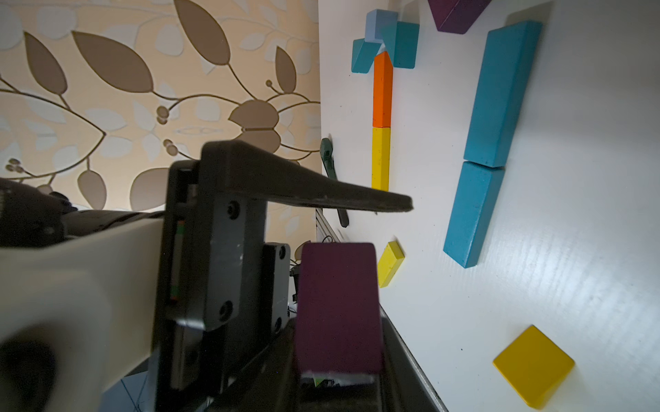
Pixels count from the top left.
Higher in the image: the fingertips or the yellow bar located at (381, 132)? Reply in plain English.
The yellow bar located at (381, 132) is higher in the image.
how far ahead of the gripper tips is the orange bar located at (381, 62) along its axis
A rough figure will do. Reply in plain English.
Around 11 in to go.
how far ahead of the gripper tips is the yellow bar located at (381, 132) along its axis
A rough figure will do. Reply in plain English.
Around 10 in to go.
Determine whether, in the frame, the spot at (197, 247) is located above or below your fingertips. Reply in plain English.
In the frame, the spot at (197, 247) is above the fingertips.
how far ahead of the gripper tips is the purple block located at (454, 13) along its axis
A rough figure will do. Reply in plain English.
Around 6 in to go.
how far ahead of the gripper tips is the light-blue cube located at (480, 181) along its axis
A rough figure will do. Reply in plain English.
Around 4 in to go.
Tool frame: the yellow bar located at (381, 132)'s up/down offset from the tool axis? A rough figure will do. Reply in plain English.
1 in up.
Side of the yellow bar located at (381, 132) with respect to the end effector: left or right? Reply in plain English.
Looks like right.
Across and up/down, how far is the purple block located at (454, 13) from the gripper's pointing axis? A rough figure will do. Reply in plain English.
It's 4 in right and 5 in up in the gripper's frame.
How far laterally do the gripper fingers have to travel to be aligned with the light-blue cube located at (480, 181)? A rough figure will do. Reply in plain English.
5 in right, roughly.
